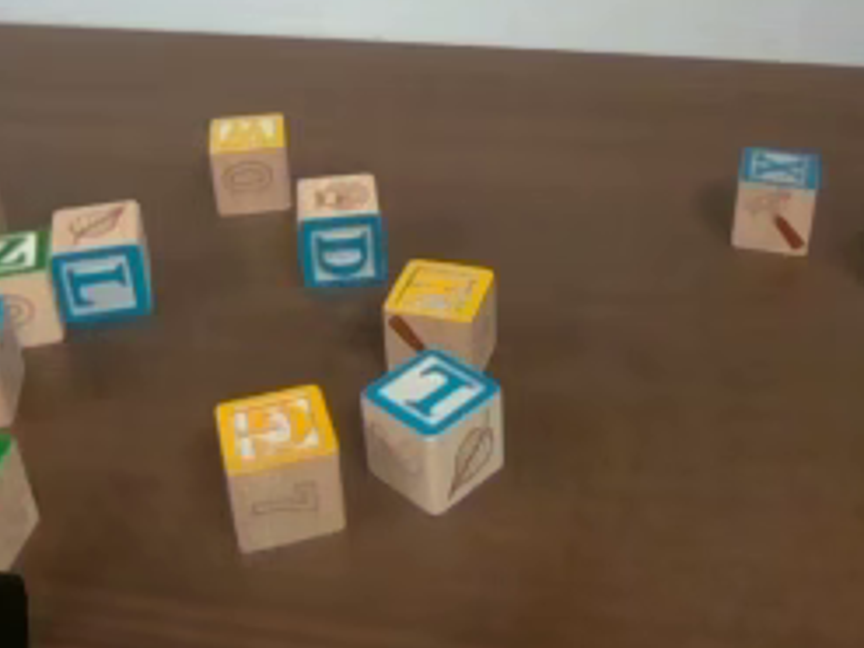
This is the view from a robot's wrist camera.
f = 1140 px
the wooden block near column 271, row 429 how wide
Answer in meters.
roughly 0.030 m
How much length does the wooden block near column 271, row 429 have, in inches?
roughly 1.7 in
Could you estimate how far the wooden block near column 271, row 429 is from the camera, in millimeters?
roughly 321 mm
